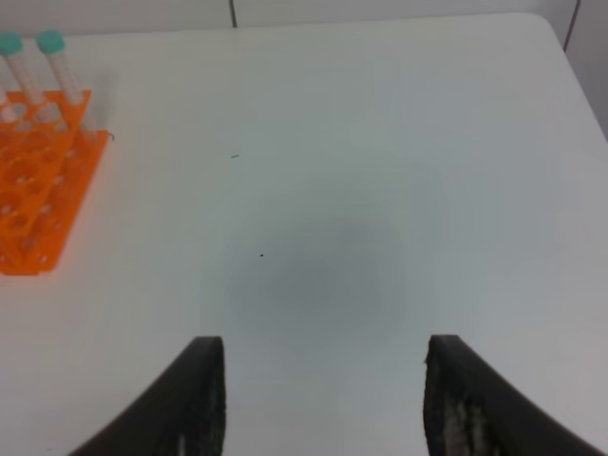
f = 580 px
For this photo, is the surface at (131, 340) or the surface at (449, 204) closer to the camera?
A: the surface at (131, 340) B: the surface at (449, 204)
A
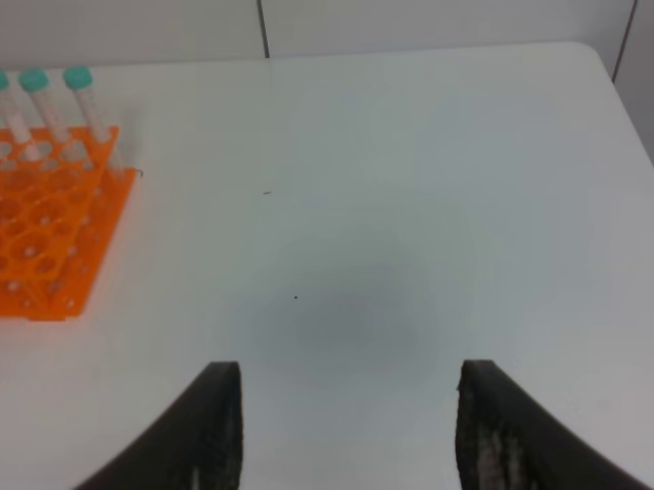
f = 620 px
For this photo, is the surface at (19, 149) or the surface at (406, 439) closer to the camera?
A: the surface at (19, 149) B: the surface at (406, 439)
B
